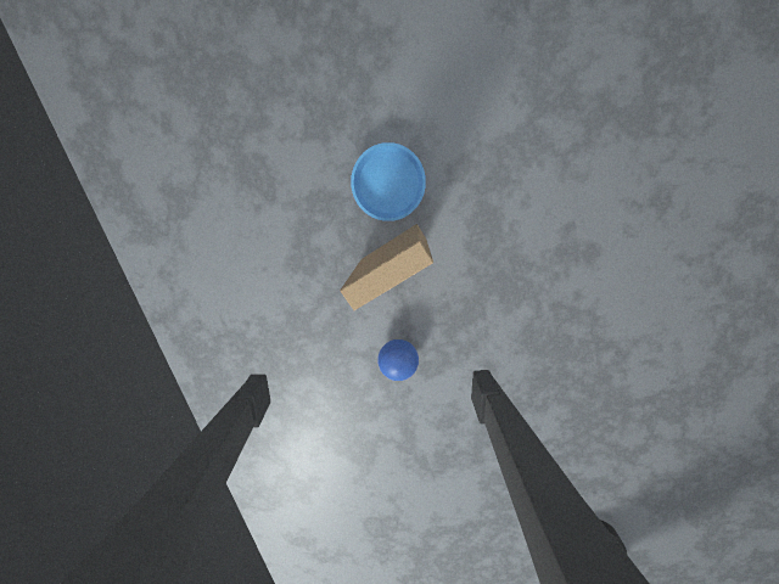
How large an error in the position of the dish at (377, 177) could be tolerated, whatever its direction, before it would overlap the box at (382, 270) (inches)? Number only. 0.5
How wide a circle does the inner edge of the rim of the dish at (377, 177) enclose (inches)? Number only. 2.5
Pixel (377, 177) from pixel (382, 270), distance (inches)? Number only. 5.1
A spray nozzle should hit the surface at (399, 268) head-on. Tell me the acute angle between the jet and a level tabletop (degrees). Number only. 90
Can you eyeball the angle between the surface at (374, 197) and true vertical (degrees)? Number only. 89
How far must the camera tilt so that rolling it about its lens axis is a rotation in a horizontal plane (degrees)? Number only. 17
